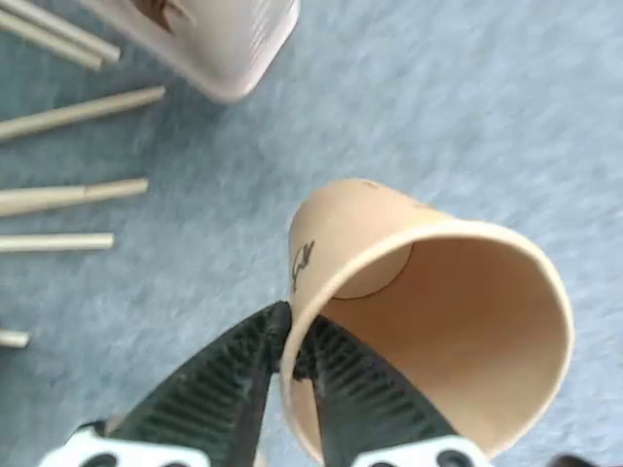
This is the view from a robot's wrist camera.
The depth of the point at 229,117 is 24.7 centimeters.
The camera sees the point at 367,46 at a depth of 25.7 centimeters.
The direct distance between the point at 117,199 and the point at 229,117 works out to 7.6 centimeters.
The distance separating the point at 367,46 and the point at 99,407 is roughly 25.8 centimeters.
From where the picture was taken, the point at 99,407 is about 25.4 centimeters away.
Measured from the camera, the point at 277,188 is 25.7 centimeters away.
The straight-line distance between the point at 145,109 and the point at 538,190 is 24.8 centimeters.
